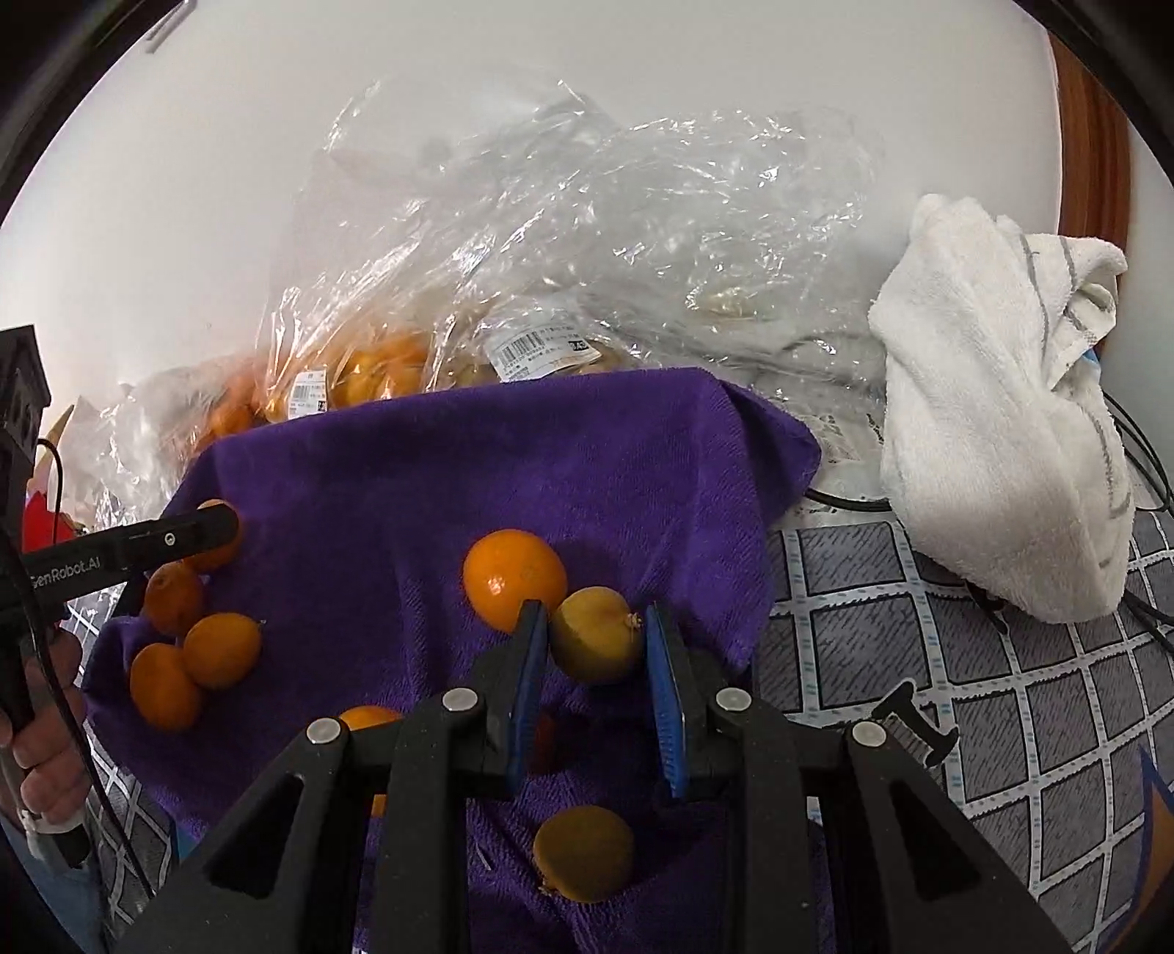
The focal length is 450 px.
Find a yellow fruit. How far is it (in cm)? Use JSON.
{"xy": [596, 635], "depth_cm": 11.4}
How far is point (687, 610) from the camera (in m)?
0.120
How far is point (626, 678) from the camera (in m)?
0.117
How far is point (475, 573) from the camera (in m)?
0.136
